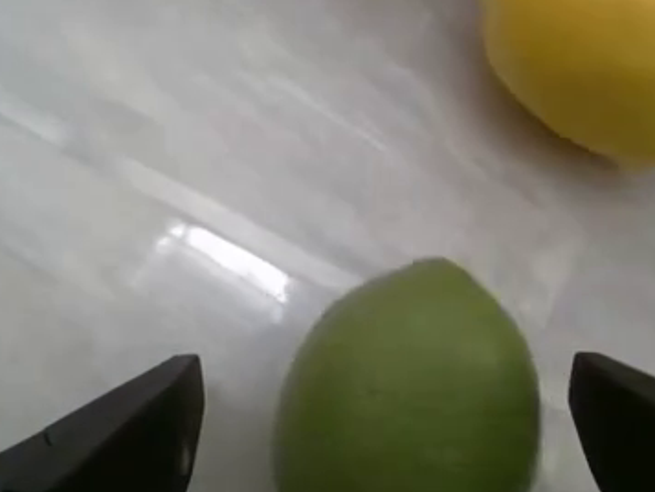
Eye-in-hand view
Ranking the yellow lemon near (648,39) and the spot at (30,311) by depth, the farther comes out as the spot at (30,311).
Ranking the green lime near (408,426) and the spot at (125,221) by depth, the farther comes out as the spot at (125,221).
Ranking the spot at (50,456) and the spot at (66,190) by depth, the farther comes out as the spot at (66,190).
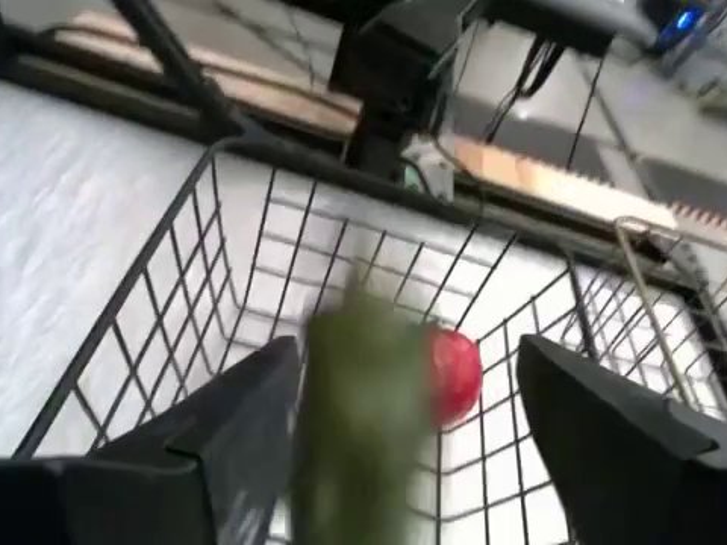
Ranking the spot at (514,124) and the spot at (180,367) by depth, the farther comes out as the spot at (514,124).
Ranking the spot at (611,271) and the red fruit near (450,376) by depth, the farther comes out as the spot at (611,271).
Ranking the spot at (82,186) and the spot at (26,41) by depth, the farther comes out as the spot at (26,41).
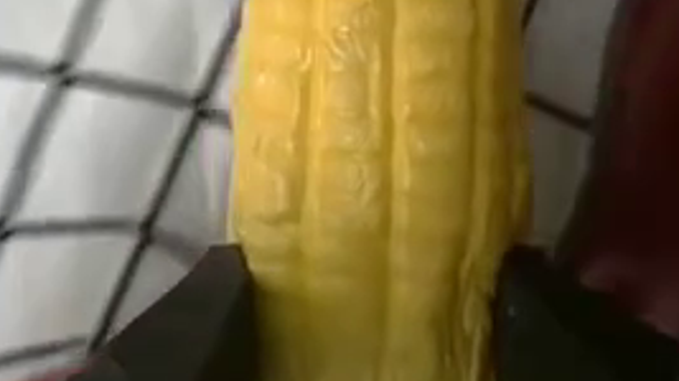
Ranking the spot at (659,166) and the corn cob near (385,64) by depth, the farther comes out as the spot at (659,166).
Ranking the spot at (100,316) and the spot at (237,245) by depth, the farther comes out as the spot at (100,316).
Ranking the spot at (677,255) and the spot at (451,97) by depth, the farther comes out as the spot at (677,255).
